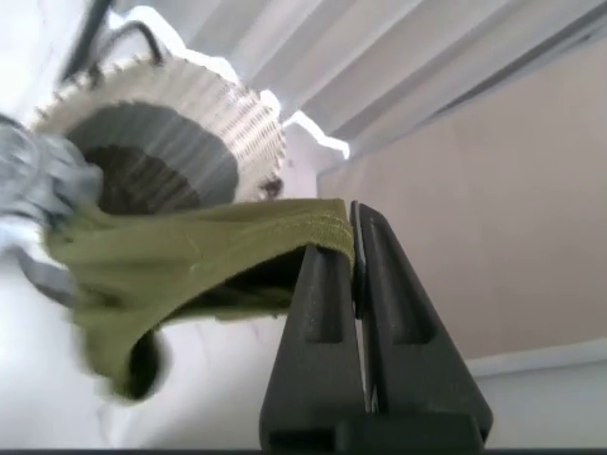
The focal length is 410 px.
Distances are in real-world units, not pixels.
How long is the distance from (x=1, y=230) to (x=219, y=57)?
1096mm

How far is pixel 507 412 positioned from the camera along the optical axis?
943 mm

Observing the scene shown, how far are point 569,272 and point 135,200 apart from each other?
3.425ft

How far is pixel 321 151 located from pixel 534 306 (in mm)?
1053

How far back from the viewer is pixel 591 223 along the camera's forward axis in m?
0.92

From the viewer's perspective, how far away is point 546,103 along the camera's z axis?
1107 millimetres

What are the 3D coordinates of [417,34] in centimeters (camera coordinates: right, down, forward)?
(35.9, -60.5, 126.1)

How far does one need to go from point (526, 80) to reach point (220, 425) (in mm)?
1279

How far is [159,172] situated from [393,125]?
0.98 m

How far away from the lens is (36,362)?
804 millimetres

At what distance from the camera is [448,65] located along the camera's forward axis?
1.36 metres

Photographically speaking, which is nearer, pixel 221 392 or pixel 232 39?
pixel 221 392

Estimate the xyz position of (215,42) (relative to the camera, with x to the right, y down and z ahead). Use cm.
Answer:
(-28.9, -60.9, 134.0)

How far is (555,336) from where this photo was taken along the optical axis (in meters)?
0.88

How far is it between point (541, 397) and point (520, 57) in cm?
105.3

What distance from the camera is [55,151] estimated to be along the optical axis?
0.48 meters

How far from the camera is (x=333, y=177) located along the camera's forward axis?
5.221 ft

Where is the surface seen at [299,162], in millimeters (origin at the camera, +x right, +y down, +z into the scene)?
(-17, -255, 1597)

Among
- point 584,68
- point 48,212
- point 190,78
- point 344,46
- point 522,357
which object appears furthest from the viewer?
point 344,46

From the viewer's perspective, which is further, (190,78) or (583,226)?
(583,226)

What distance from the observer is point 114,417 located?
0.86 m

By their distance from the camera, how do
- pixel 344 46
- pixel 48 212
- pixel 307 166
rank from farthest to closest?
pixel 307 166
pixel 344 46
pixel 48 212

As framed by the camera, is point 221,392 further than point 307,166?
No
